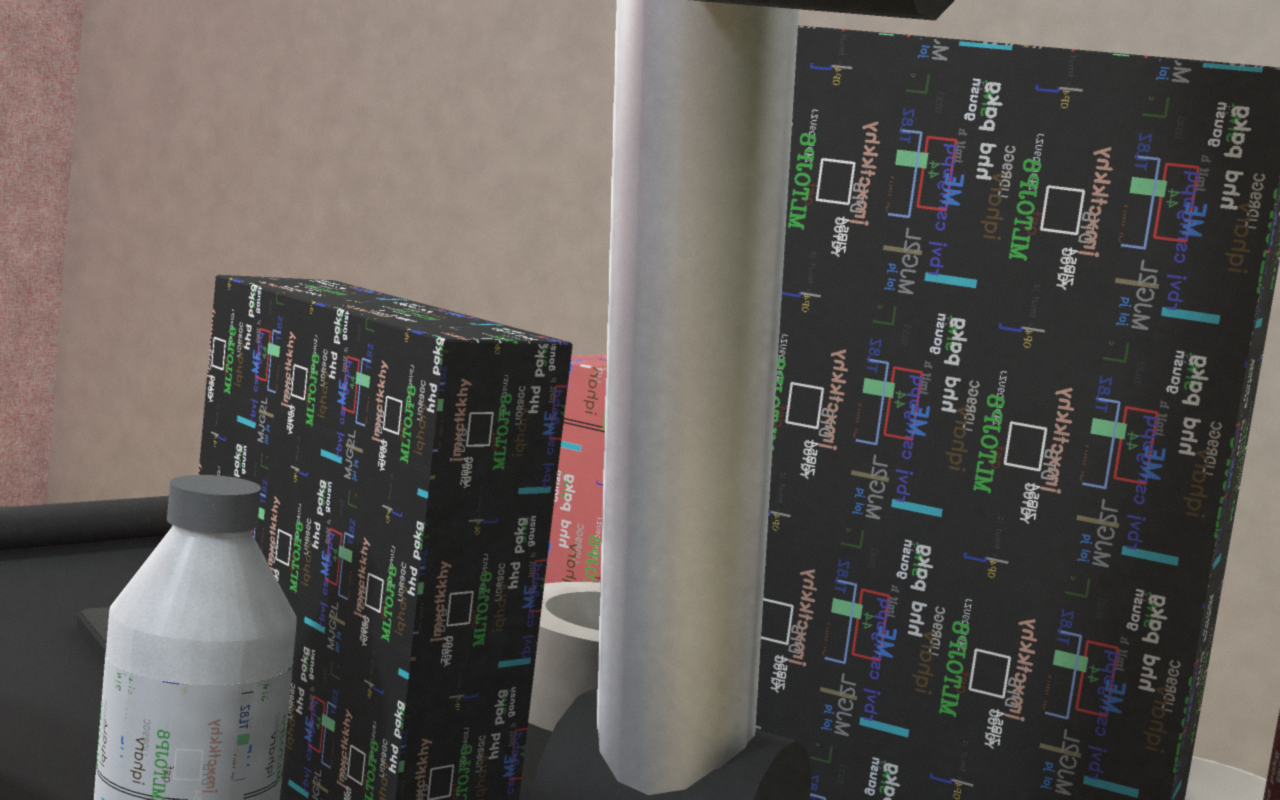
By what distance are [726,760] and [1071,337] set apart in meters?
0.21

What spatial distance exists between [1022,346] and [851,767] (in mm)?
169

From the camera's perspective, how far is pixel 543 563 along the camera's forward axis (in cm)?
63.2

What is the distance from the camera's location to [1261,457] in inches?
110.99

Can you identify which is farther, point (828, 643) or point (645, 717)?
point (828, 643)

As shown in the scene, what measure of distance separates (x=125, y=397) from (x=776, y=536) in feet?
12.65

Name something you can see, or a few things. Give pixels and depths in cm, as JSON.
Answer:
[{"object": "box", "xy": [393, 525], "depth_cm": 60.8}]

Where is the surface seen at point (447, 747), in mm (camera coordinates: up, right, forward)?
(-124, -69, 619)

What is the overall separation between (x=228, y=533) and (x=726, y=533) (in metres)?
0.21

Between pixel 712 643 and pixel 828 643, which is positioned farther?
pixel 828 643

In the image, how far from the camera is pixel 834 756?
645 mm

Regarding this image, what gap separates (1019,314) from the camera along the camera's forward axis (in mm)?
602

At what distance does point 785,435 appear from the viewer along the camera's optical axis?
0.64 m

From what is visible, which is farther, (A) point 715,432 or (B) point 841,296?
(B) point 841,296

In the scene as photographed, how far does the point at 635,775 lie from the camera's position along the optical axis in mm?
468

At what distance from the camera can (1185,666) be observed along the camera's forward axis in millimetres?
587

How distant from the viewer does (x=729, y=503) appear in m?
0.44

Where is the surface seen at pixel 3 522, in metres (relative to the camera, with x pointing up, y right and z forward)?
(-0.071, -0.369, 1.001)
